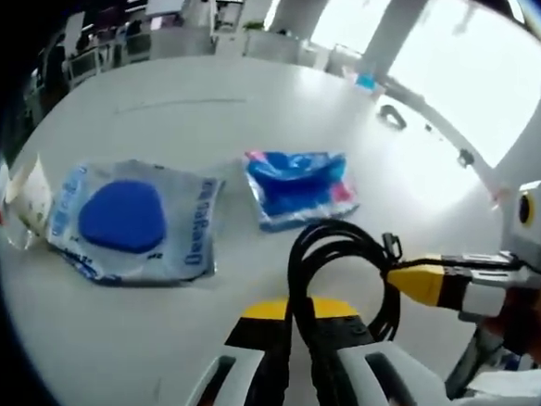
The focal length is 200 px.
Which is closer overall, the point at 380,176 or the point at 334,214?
the point at 334,214

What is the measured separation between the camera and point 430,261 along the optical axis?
0.109 metres

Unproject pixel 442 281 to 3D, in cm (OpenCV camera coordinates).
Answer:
(10.9, 5.0, 8.2)

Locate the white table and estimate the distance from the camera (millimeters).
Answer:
(257, 135), 290 millimeters

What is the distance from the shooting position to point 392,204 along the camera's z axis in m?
0.260

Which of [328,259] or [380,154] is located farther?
[380,154]

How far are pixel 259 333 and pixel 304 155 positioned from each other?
0.233 meters

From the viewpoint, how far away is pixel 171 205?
17.2cm

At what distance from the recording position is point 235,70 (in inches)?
21.02

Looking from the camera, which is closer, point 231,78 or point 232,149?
point 232,149

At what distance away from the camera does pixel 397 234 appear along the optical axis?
0.729 ft

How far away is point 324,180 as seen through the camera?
22.9 cm

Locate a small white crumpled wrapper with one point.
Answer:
(25,200)

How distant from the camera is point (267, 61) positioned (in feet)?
2.473

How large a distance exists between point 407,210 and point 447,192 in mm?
282

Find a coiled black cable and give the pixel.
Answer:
(335, 265)

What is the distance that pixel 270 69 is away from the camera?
639 millimetres

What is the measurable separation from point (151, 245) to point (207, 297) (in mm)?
65

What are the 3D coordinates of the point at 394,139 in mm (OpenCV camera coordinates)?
(348, -189, 462)

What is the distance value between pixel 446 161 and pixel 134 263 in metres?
0.975
